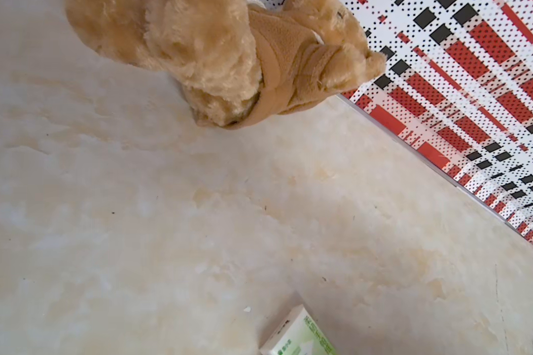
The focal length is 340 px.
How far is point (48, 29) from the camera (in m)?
0.307
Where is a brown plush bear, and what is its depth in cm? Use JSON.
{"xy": [254, 62], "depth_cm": 27.6}
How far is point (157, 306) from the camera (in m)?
0.282
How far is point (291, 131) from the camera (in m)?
0.433
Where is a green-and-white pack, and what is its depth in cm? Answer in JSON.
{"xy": [298, 349], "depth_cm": 30.8}
